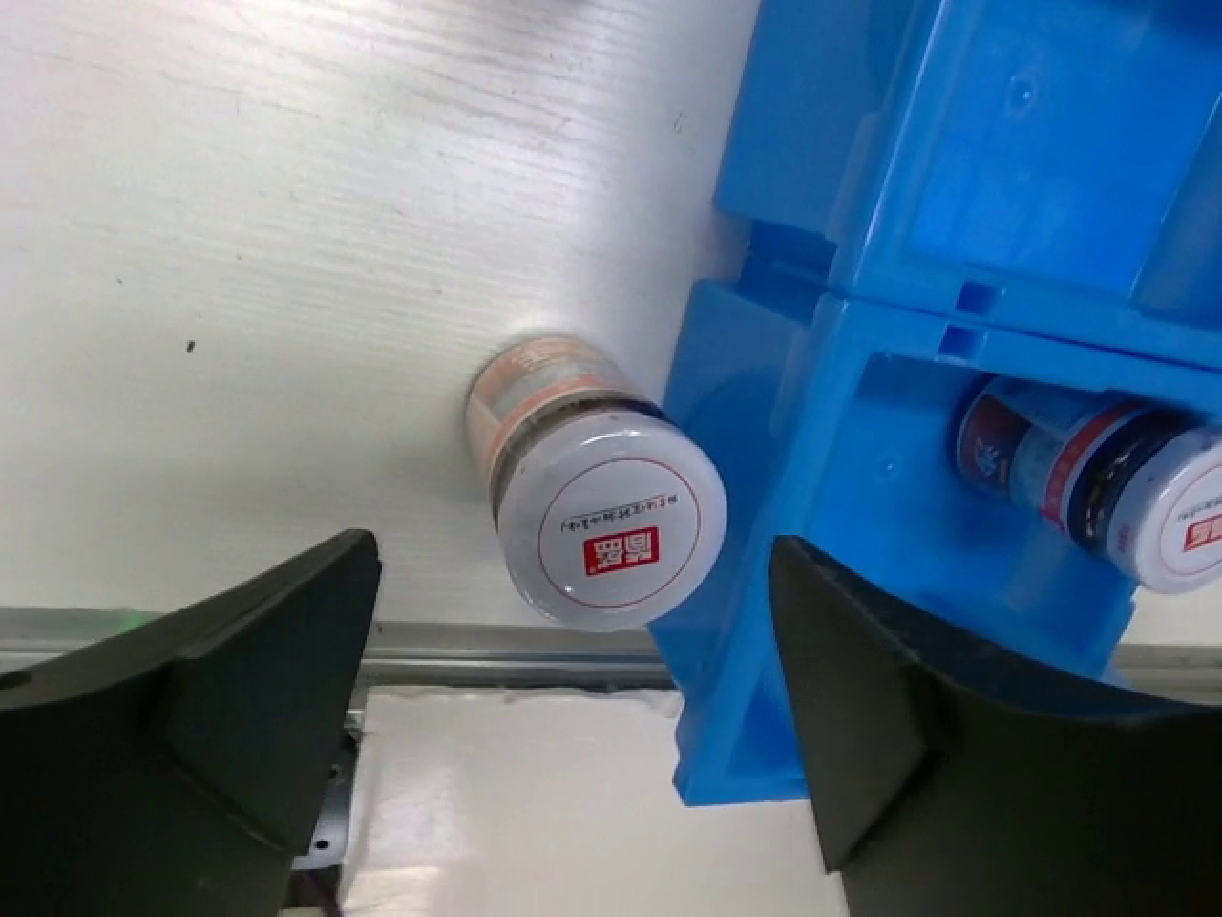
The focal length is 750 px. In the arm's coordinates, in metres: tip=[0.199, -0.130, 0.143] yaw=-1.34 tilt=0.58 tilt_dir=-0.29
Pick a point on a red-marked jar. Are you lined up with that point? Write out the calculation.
Red-marked jar: pixel (596, 518)
Where the gripper would land: (523, 470)
Offset right in the picture: about 0.017 m
Offset up in the picture: about -0.013 m
Picture right, in the arm's axes = (cos(yaw), sin(yaw)) = (cos(-1.34), sin(-1.34)) = (0.229, -0.973)
Picture up, in the arm's axes = (-sin(yaw), cos(yaw)) = (0.973, 0.229)
Move = offset right * picture right + offset up * picture up = 0.017 * (0.229, -0.973) + (-0.013) * (0.973, 0.229) = (-0.009, -0.020) m
Goal = tip + move = (0.199, -0.130) + (-0.009, -0.020) = (0.190, -0.150) m
Distance to move = sqrt((-0.009)^2 + (-0.020)^2) = 0.022 m
Lined up (within 0.02 m)? 0.022 >= 0.02, so no
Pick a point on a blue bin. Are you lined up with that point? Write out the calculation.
Blue bin: pixel (993, 172)
Where the gripper would land: (523, 470)
Offset right in the picture: about 0.205 m
Offset up in the picture: about 0.067 m
Picture right, in the arm's axes = (cos(yaw), sin(yaw)) = (cos(-1.34), sin(-1.34)) = (0.229, -0.973)
Picture up, in the arm's axes = (-sin(yaw), cos(yaw)) = (0.973, 0.229)
Move = offset right * picture right + offset up * picture up = 0.205 * (0.229, -0.973) + 0.067 * (0.973, 0.229) = (0.112, -0.184) m
Goal = tip + move = (0.199, -0.130) + (0.112, -0.184) = (0.311, -0.314) m
Distance to move = sqrt(0.112^2 + (-0.184)^2) = 0.215 m
Lined up (within 0.02 m)? 0.215 >= 0.02, so no
